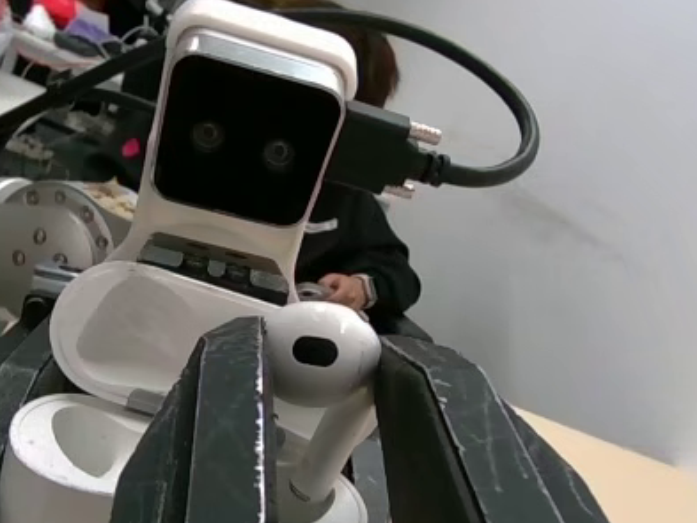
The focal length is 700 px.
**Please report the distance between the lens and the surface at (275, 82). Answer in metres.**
0.149 metres.

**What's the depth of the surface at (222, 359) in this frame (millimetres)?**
82 millimetres.

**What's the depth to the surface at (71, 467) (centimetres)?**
8.9 centimetres.

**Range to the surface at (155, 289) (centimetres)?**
13.9 centimetres.

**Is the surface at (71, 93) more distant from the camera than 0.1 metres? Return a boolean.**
True

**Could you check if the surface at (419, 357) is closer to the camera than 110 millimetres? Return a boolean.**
True

